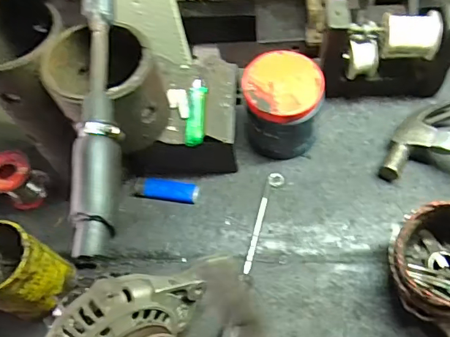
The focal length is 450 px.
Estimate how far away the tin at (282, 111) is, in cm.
56.0
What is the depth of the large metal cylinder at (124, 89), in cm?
39.8
